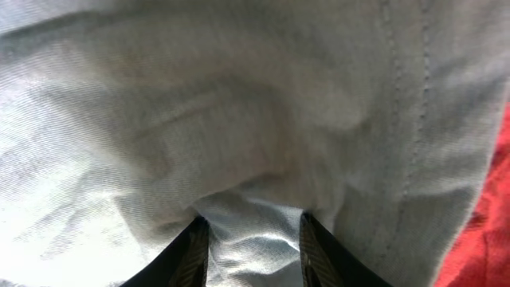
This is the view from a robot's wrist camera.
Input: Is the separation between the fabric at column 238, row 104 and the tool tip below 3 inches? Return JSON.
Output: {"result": true}
